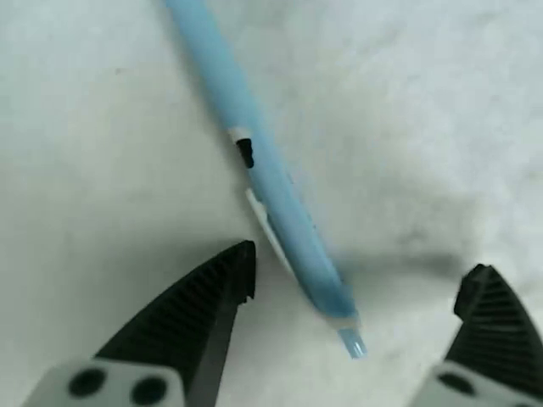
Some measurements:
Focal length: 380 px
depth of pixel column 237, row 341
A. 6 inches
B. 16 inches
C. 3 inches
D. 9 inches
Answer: A
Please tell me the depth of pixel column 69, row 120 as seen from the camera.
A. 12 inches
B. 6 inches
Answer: B
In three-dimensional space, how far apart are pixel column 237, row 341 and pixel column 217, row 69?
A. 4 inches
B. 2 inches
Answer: A
